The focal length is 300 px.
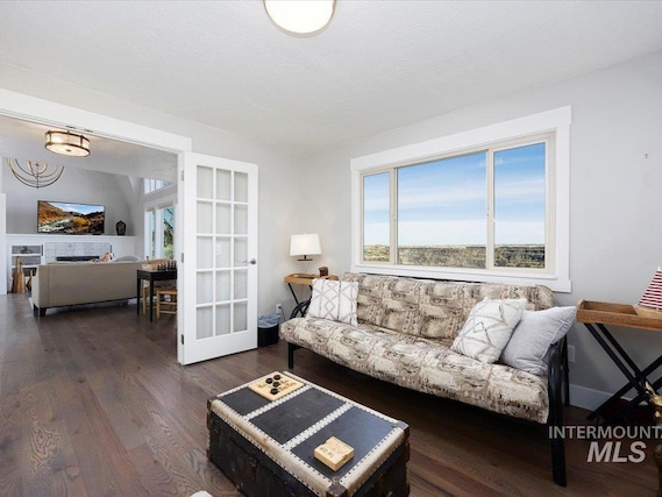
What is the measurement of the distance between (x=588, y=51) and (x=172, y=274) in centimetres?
537

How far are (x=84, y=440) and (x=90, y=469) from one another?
307 millimetres

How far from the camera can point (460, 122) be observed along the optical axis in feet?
9.09

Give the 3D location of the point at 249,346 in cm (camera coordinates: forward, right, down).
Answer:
(335, -93, 110)

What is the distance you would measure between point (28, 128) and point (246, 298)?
2.78m

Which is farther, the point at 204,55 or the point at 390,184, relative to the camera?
the point at 390,184

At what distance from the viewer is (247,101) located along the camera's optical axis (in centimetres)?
257

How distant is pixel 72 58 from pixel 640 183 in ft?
12.7

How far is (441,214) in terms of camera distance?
120 inches

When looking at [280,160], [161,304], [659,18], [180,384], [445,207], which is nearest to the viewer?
[659,18]

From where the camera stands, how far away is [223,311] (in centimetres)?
323

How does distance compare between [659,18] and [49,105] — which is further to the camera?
[49,105]

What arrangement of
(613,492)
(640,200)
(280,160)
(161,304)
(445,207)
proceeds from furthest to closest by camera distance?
(161,304) → (280,160) → (445,207) → (640,200) → (613,492)

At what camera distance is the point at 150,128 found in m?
2.67

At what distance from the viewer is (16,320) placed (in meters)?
4.38

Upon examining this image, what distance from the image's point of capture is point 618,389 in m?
2.14

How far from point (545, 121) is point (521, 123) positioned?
0.15 m

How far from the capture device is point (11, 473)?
1.45 m

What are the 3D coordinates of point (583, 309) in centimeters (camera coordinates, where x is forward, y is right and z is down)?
(200, 163, 39)

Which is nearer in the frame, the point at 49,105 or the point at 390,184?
the point at 49,105

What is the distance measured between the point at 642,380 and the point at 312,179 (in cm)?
346

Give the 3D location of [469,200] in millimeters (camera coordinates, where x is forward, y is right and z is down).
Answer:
(2864, 1291, -450)

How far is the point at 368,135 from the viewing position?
3391 millimetres
